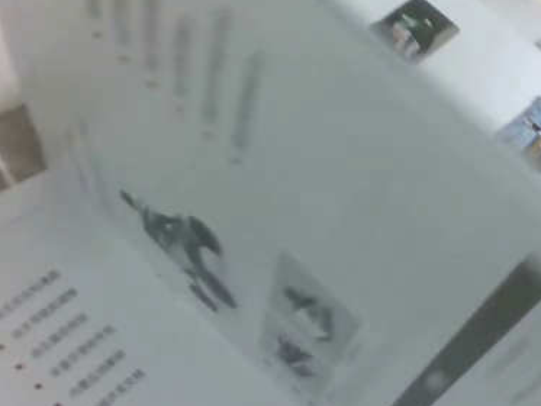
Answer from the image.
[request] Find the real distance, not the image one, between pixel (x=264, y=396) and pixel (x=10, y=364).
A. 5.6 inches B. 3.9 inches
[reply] B
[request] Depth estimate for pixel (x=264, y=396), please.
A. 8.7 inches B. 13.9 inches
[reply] B
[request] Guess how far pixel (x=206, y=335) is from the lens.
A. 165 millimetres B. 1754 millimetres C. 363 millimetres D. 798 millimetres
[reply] C
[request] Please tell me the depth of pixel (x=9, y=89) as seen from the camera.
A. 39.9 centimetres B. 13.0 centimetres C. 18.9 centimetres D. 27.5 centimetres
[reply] A
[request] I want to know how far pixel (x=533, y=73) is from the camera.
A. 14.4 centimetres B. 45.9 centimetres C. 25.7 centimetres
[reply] B
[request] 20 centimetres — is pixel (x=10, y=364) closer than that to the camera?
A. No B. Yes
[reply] A
